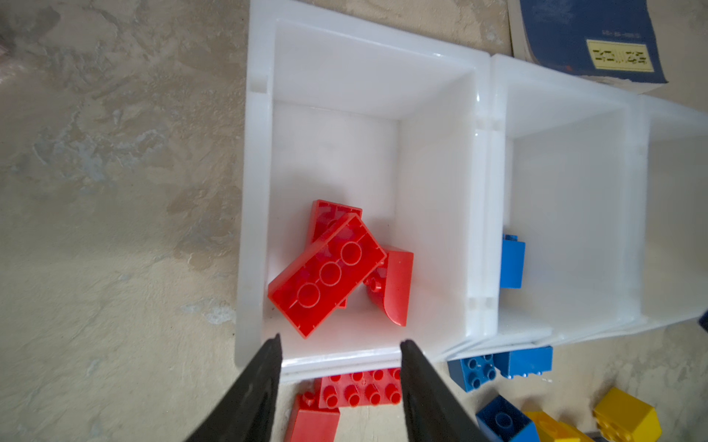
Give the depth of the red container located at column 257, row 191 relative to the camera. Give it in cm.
roughly 10.2 cm
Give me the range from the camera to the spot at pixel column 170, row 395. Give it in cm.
roughly 16.3 cm
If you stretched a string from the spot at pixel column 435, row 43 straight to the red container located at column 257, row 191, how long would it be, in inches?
roughly 4.3 in
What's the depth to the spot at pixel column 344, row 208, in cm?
roughly 16.7 cm
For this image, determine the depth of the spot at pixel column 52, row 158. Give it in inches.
roughly 5.7 in
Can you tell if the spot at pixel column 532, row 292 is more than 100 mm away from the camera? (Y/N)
Y
